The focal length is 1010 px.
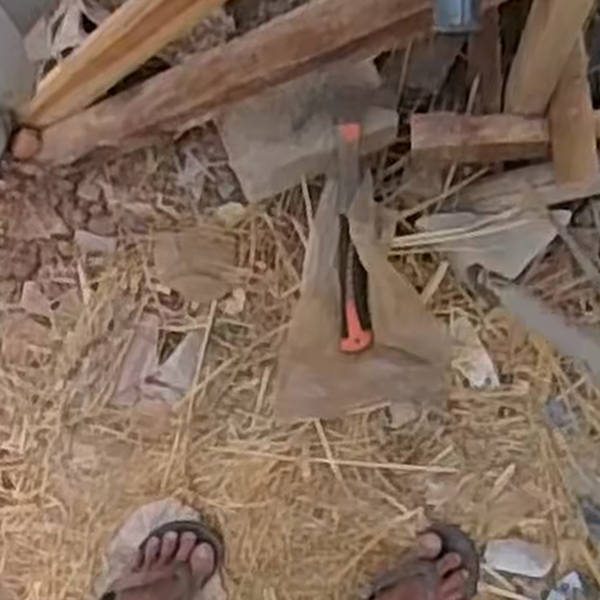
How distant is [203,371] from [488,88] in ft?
1.725

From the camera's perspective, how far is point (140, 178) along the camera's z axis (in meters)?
1.386

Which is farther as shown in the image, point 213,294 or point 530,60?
point 213,294

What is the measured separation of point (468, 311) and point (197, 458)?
414 millimetres

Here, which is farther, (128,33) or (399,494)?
(399,494)

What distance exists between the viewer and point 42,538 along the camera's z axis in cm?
139.3

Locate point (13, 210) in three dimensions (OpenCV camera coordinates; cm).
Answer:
(-39.9, -12.4, 142.0)

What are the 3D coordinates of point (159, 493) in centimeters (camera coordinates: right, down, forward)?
(-19.3, 26.5, 137.9)

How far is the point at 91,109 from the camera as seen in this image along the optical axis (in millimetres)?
1342

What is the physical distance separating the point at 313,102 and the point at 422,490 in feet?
1.714

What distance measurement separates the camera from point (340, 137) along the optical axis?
4.153 feet

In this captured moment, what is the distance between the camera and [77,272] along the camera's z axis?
1418 mm

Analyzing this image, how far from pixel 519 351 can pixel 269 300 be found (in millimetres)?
338

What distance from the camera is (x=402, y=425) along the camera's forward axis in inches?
52.30

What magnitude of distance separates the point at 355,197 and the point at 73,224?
1.344 feet

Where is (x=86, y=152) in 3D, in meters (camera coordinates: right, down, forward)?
(-0.286, -0.197, 1.371)

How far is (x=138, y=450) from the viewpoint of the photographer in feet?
4.537

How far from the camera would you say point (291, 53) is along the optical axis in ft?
3.622

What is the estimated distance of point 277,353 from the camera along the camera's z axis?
4.428ft

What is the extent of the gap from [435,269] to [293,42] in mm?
376

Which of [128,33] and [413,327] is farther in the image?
[413,327]
